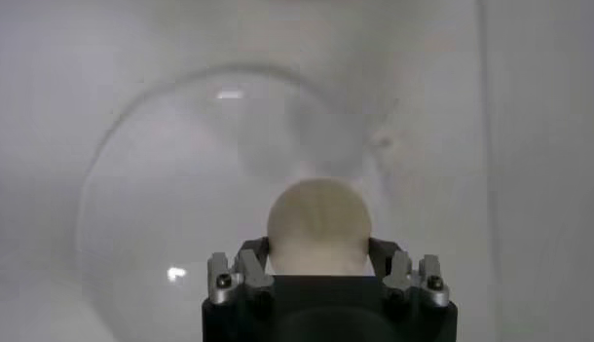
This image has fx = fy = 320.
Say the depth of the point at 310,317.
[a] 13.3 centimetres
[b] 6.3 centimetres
[a] 13.3 centimetres
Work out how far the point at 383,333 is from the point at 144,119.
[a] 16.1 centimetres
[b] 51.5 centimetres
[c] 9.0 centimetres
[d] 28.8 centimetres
[d] 28.8 centimetres
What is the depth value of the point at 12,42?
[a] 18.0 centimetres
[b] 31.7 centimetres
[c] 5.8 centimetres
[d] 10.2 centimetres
[b] 31.7 centimetres
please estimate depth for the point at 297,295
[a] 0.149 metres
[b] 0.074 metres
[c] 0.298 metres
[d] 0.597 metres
[a] 0.149 metres
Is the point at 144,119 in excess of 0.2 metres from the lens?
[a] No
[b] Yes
[b] Yes
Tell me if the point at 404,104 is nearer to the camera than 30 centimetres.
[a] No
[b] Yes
[a] No
